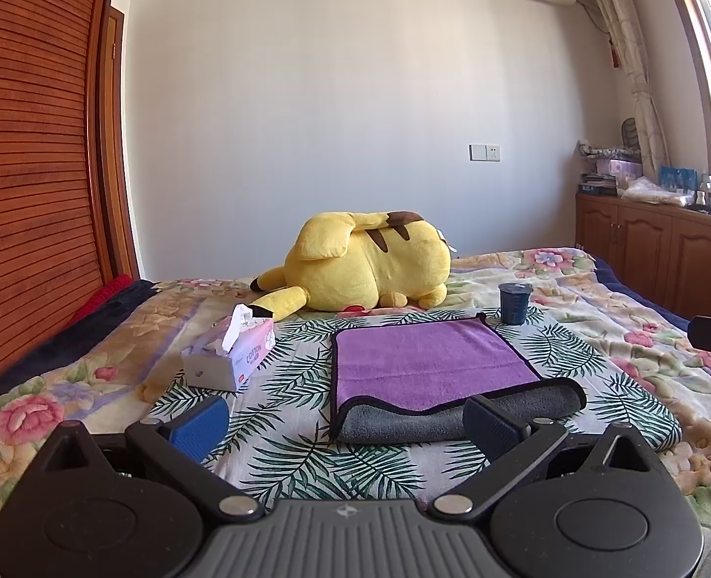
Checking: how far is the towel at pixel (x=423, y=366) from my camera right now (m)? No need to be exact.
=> The depth is 0.50 m.
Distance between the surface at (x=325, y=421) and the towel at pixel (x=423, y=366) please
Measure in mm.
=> Roughly 172 mm.
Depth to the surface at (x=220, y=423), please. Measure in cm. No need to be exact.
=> Roughly 12 cm from the viewpoint.
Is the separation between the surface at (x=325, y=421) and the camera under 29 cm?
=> no
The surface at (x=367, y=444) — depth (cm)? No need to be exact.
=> The camera is 36 cm from the surface at (x=367, y=444).
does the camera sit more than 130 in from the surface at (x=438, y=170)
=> no
